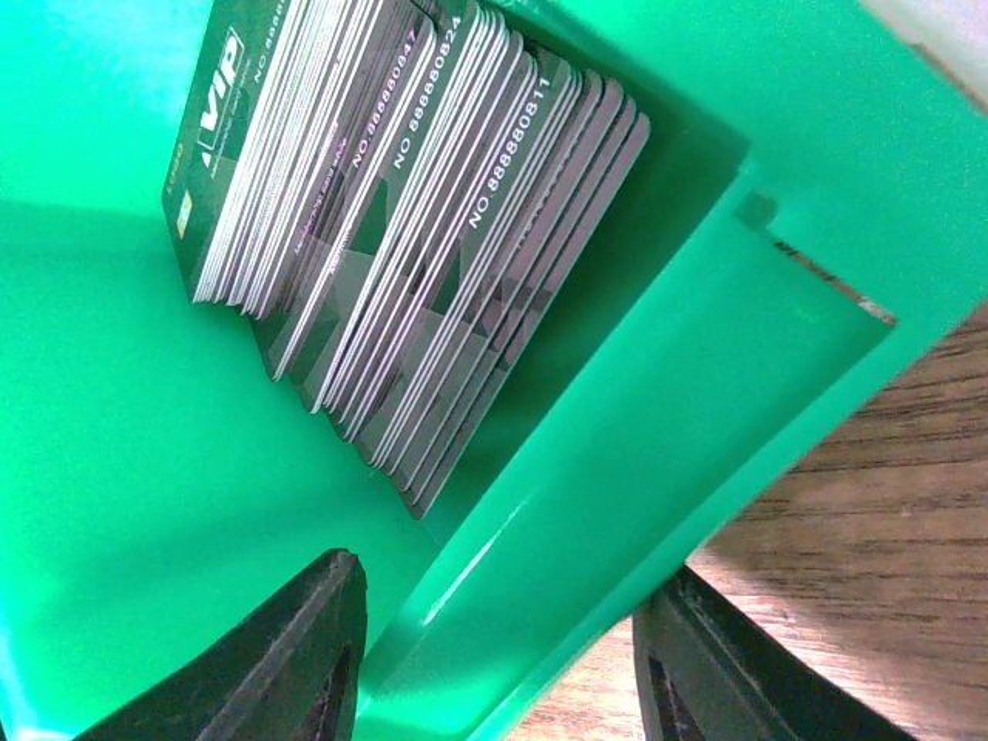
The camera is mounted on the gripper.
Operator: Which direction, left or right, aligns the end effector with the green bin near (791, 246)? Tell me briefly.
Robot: To line up with the green bin near (791, 246), the gripper must shift right.
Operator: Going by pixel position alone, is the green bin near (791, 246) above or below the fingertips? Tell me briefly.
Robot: The green bin near (791, 246) appears above the fingertips in the camera image.
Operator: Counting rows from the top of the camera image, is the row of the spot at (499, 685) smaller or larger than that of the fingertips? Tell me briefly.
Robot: The row number is larger for the spot at (499, 685).
